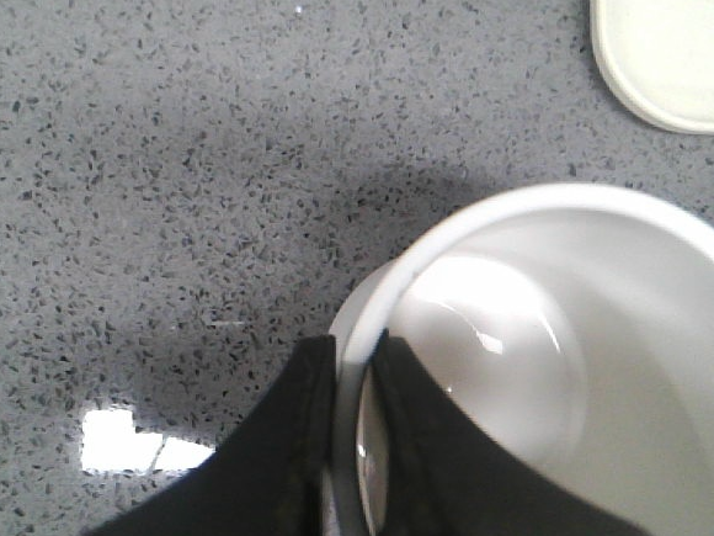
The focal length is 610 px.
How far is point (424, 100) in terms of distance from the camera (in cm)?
20.1

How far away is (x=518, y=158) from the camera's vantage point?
20.4cm

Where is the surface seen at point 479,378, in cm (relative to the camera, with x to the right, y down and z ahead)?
(3.5, 3.2, 17.7)

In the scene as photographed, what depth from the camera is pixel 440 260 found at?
0.17 metres

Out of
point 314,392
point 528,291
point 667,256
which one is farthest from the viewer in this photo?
point 528,291

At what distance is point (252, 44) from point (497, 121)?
0.09m

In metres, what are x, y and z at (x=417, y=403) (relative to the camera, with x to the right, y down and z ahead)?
(0.009, 0.019, 0.087)

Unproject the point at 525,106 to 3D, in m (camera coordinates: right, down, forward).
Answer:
(0.057, -0.055, 0.205)

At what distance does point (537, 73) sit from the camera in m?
0.21

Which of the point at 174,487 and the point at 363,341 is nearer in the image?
the point at 174,487

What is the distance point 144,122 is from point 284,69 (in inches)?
1.88

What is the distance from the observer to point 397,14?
0.20 metres

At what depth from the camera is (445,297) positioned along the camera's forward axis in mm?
175

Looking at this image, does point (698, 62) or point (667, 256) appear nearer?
point (667, 256)

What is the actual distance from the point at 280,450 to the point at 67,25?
171 millimetres

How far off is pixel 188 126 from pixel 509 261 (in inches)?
4.21

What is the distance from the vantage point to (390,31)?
20.1 cm

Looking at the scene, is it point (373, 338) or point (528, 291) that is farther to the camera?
point (528, 291)

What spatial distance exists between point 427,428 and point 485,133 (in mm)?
143

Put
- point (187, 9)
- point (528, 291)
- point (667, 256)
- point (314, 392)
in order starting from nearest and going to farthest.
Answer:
point (314, 392) < point (667, 256) < point (528, 291) < point (187, 9)

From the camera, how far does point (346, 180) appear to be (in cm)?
19.6

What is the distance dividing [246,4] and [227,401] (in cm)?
12.7

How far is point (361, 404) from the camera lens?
10.3 cm
